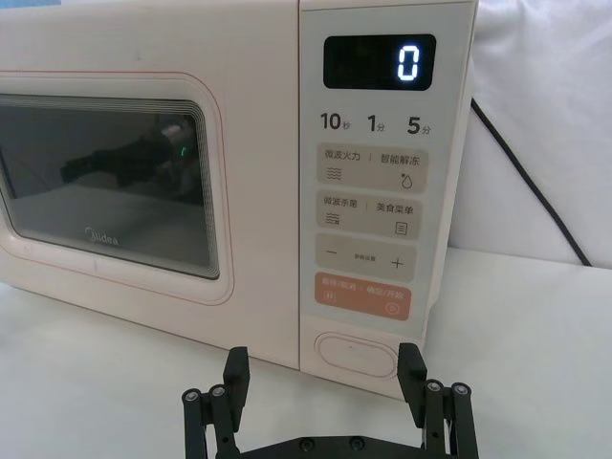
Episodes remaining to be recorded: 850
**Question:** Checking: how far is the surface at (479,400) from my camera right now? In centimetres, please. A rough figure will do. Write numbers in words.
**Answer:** twenty-seven centimetres

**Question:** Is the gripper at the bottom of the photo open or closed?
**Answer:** It is open.

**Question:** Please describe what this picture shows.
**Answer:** The picture shows a pale microwave oven with a control panel on its right side, standing on a white surface in front of a white cloth backdrop, with a black gripper in the foreground.

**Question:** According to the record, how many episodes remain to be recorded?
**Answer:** 850 episodes

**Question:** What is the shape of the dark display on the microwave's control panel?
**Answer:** The display is a rectangle with rounded corners.

